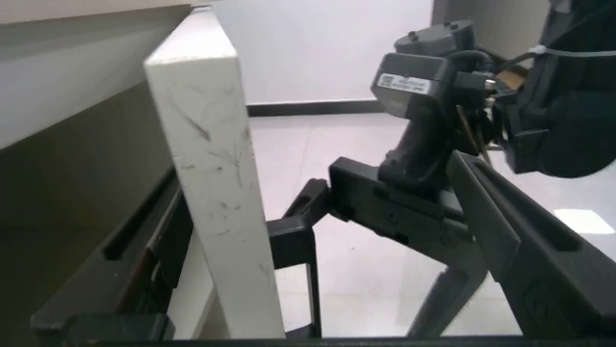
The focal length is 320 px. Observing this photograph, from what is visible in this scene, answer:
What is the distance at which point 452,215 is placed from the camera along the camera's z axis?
0.206 metres

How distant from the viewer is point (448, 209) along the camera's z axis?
206 mm
